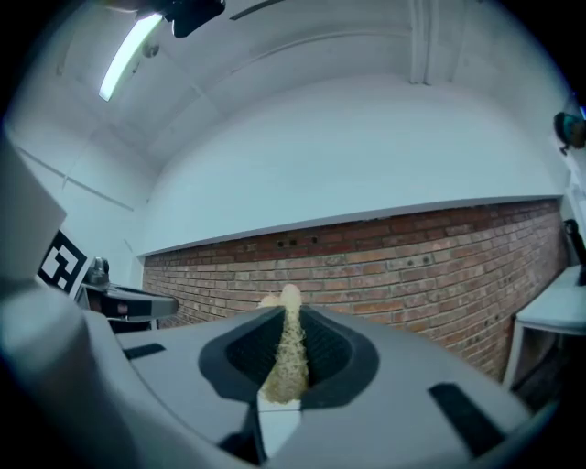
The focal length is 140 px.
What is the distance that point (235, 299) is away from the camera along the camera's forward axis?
758 mm

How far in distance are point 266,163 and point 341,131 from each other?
498 millimetres

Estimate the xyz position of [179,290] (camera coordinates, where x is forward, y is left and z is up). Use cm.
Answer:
(96.2, 101.2, -47.8)

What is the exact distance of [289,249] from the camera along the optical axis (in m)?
0.740

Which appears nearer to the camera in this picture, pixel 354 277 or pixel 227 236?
pixel 354 277

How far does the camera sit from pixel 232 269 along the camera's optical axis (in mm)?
827

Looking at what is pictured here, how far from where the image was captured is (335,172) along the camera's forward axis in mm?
627

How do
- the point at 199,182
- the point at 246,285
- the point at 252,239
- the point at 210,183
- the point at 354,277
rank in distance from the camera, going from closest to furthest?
the point at 354,277 < the point at 246,285 < the point at 252,239 < the point at 210,183 < the point at 199,182

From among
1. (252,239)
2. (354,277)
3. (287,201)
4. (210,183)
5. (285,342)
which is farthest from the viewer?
(210,183)

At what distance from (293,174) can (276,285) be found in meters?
0.598

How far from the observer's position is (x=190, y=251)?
102.7cm

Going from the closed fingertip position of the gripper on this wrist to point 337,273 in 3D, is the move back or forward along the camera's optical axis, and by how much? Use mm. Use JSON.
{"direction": "forward", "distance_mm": 521}

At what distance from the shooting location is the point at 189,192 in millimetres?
1057

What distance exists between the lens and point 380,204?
0.517 meters

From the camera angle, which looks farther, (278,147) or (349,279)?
(278,147)

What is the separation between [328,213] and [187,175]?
1.549 metres

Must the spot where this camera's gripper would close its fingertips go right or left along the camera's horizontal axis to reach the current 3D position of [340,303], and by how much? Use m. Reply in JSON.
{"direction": "right", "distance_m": 0.218}

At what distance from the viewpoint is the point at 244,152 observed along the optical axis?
923mm

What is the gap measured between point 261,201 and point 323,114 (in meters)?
0.782

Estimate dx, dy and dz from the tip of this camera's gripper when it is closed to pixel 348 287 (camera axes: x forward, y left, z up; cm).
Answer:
(48.7, -25.7, -18.1)

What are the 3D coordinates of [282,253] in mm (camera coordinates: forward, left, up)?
(748, 64, -92)

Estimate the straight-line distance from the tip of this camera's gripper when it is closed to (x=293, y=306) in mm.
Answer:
11

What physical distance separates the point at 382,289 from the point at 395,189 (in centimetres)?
45.2

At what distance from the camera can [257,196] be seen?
0.740 meters

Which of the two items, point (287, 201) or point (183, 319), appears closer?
point (287, 201)

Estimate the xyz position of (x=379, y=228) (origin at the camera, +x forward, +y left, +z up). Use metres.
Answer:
(0.617, -0.419, 0.039)

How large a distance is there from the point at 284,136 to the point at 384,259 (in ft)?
3.165
